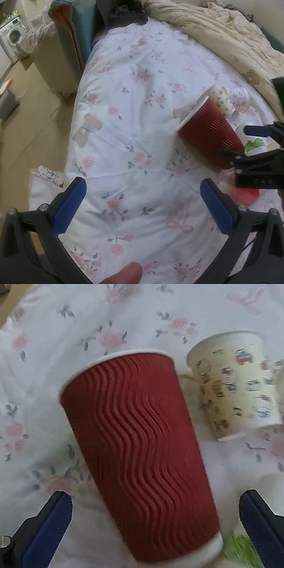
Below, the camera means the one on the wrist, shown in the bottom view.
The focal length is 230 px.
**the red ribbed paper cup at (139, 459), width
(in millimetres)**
67

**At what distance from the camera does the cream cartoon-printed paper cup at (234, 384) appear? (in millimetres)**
149

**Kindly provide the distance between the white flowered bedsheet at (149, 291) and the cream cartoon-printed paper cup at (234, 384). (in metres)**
0.172

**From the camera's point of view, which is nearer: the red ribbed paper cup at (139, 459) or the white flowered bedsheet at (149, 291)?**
red ribbed paper cup

